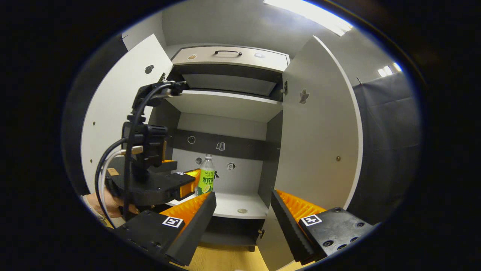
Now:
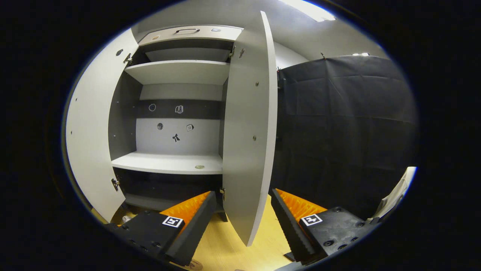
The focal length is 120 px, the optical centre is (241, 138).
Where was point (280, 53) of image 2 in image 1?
hidden
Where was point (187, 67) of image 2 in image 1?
[232, 102]
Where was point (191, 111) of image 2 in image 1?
[233, 150]
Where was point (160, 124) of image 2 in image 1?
[199, 158]
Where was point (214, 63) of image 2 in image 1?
[262, 100]
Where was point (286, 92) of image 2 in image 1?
hidden
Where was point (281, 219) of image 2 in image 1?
on the gripper
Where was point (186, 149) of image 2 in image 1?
[224, 187]
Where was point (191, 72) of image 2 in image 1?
[237, 107]
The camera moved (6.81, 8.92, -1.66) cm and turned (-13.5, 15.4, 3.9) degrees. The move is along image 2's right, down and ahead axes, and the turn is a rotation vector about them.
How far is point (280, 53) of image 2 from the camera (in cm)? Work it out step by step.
In image 1: hidden, so can't triangulate
Depth ~ 130.6 cm
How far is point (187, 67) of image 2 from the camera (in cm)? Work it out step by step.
In image 1: (232, 102)
Lens distortion: too large to triangulate
Depth ~ 36.9 cm
